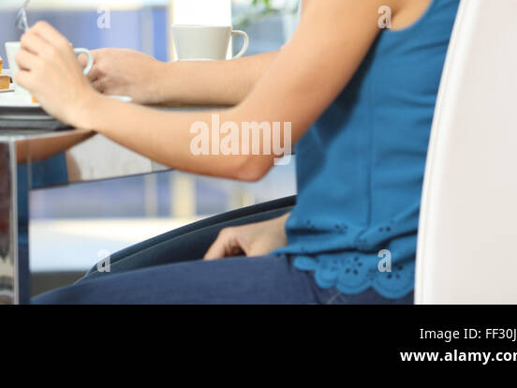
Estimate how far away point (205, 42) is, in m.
3.585
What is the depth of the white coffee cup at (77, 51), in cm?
334.2
